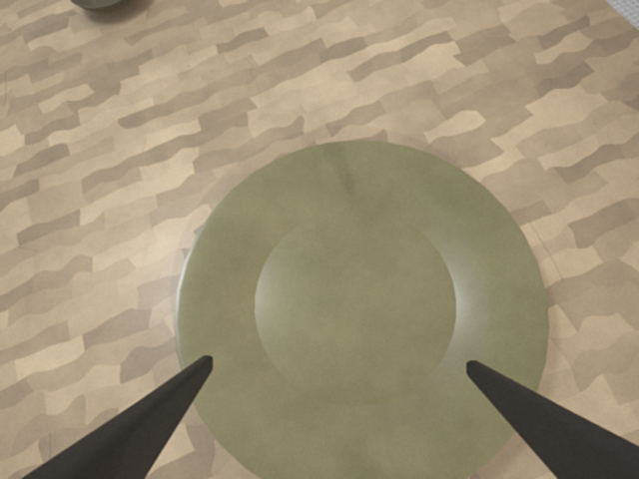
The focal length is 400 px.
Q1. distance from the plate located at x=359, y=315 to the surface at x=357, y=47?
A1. 24 cm

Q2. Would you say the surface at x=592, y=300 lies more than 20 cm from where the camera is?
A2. Yes

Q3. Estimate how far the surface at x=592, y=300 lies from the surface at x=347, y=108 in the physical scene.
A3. 22 cm

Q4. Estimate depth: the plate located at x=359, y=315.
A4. 26 cm

